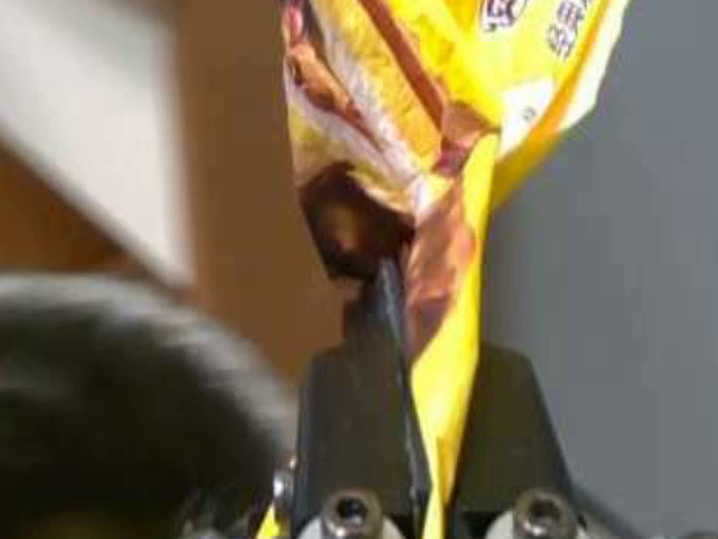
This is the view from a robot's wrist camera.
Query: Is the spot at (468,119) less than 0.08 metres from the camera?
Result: No
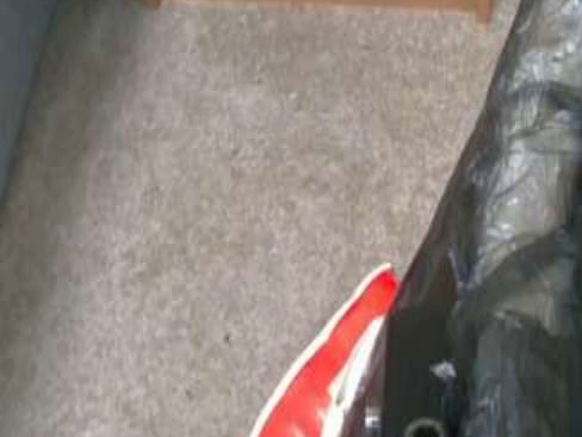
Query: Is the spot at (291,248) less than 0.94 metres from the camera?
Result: Yes
